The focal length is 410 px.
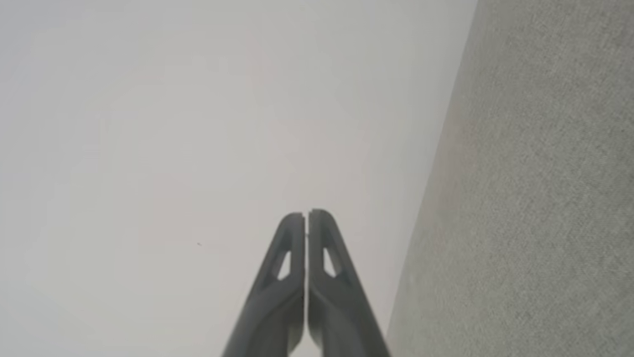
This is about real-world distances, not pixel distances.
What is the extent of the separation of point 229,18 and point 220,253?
1.392 feet

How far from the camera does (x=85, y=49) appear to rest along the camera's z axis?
0.532 m

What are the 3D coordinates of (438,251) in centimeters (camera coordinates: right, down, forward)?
(11.3, 6.8, 40.1)

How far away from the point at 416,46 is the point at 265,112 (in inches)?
9.08

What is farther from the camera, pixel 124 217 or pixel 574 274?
pixel 124 217

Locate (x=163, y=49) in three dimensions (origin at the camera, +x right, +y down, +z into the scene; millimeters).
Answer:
(-206, -173, 541)

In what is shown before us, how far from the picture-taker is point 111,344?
90.1 cm

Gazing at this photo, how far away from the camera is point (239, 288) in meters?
0.811

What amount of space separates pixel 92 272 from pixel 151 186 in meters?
0.248

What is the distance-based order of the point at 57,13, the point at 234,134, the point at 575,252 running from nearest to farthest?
the point at 575,252 < the point at 57,13 < the point at 234,134

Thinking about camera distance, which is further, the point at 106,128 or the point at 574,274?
the point at 106,128

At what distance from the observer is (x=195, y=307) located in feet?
2.769

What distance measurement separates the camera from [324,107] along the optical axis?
1.994 feet

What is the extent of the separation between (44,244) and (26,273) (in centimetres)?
9.7

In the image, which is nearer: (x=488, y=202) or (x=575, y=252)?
(x=575, y=252)

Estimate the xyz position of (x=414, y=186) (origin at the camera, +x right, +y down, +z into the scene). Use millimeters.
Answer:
(162, 13, 702)

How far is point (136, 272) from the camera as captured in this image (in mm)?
777

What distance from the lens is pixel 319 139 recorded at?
25.16 inches

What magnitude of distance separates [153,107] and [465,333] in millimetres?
489

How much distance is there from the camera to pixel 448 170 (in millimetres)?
391

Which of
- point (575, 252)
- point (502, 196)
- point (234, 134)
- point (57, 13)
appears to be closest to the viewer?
point (575, 252)

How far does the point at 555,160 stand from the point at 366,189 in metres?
0.486

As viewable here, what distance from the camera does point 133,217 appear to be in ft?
2.305
